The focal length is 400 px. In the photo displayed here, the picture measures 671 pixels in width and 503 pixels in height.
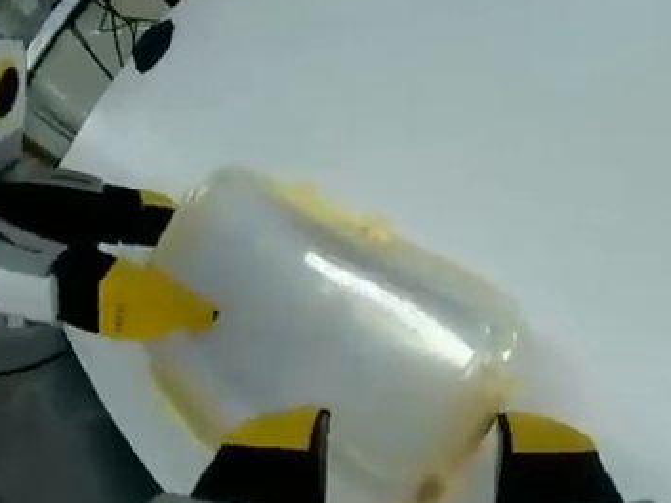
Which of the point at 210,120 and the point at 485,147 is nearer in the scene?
the point at 485,147

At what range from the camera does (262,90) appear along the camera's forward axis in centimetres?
34.3

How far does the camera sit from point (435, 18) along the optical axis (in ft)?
0.931

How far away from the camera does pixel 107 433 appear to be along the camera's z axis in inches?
11.92

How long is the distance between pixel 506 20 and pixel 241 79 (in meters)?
0.255

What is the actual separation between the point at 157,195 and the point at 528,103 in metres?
0.234

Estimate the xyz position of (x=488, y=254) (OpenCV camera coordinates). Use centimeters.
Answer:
(8.0, 0.2, 19.9)

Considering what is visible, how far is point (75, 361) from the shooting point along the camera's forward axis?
0.353 m

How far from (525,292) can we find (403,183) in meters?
0.099

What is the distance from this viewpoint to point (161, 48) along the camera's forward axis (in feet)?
1.611

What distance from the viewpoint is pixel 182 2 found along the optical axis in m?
0.587

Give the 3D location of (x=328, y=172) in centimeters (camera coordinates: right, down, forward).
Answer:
(-0.5, -5.3, 26.8)

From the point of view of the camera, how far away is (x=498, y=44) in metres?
0.246

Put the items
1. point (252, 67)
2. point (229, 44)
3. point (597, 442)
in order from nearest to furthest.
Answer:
1. point (597, 442)
2. point (252, 67)
3. point (229, 44)

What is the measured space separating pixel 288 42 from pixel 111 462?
1.395 feet

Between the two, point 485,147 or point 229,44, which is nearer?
point 485,147

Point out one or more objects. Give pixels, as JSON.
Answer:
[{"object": "container", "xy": [336, 332]}]

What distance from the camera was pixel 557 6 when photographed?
0.234 m
